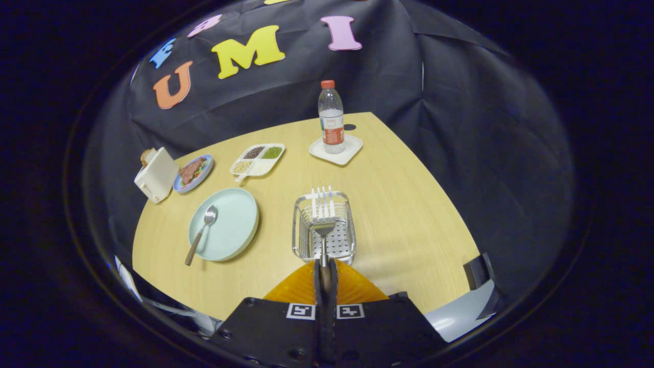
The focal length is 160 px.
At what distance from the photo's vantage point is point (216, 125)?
673 millimetres

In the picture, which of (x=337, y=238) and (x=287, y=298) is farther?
(x=337, y=238)

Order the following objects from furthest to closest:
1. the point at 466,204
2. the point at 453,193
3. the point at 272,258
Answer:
the point at 453,193 > the point at 466,204 > the point at 272,258

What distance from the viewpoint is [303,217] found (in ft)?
0.84

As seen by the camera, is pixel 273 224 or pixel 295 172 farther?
pixel 295 172

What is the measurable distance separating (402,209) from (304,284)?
0.26 metres

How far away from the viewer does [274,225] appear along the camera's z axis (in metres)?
0.31

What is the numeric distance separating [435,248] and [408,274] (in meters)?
0.07

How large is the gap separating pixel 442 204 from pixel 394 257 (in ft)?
0.56

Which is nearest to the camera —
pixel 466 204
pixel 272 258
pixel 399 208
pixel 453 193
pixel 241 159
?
pixel 272 258

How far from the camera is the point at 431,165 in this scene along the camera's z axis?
84.8 cm

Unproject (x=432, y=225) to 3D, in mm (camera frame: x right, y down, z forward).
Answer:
(191, 81, 261)

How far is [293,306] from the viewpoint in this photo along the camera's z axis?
5.9cm

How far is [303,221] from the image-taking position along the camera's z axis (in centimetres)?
25.4

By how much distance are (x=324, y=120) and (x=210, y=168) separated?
0.44 metres

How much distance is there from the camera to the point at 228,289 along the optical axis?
0.646ft

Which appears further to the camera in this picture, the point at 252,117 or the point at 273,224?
the point at 252,117

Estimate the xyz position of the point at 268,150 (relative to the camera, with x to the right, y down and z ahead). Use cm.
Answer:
(-20.7, -14.1, 50.0)

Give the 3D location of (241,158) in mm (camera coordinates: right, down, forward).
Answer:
(-304, -115, 493)

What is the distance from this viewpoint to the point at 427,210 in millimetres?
287

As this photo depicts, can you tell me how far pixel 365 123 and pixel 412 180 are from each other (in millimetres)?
354

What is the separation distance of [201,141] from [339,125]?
861 millimetres

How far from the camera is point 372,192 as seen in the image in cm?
34.1
